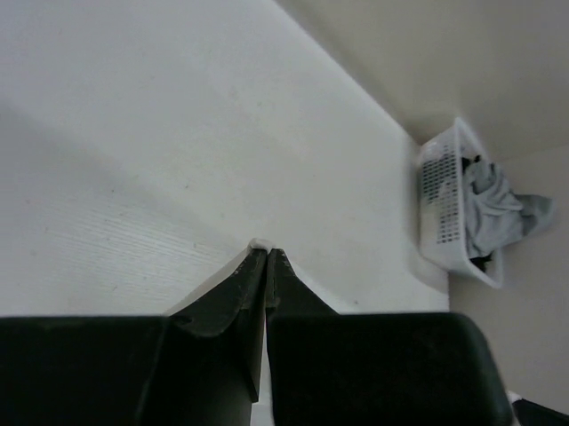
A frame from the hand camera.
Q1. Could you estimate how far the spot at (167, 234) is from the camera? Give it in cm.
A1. 35.5 centimetres or so.

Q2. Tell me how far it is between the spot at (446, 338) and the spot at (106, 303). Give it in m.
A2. 0.326 metres

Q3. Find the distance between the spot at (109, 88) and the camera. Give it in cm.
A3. The spot at (109, 88) sits about 33.8 centimetres away.

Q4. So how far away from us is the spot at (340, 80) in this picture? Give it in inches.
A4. Around 25.3 inches.

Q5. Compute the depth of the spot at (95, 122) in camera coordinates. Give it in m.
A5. 0.323 metres or so.

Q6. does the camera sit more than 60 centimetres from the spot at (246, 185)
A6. Nope

